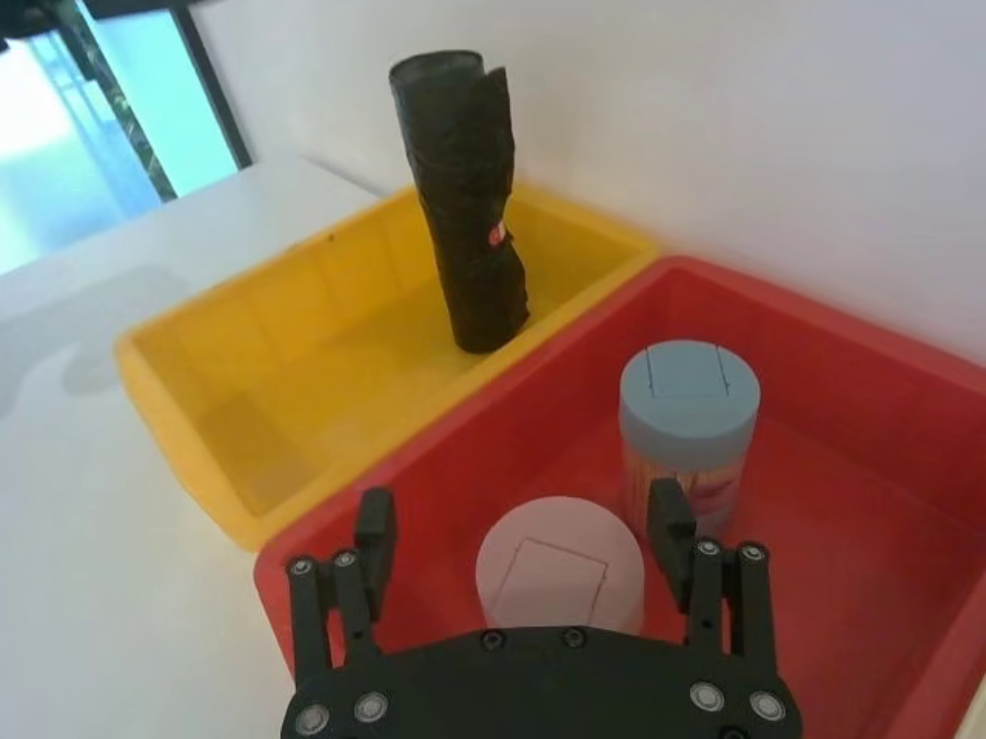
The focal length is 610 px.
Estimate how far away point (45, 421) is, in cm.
38.9
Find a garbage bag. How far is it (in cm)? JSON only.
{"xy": [453, 107], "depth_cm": 26.0}
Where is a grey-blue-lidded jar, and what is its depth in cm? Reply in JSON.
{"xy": [689, 393], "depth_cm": 21.6}
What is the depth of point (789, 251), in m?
0.283
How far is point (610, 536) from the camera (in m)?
0.180
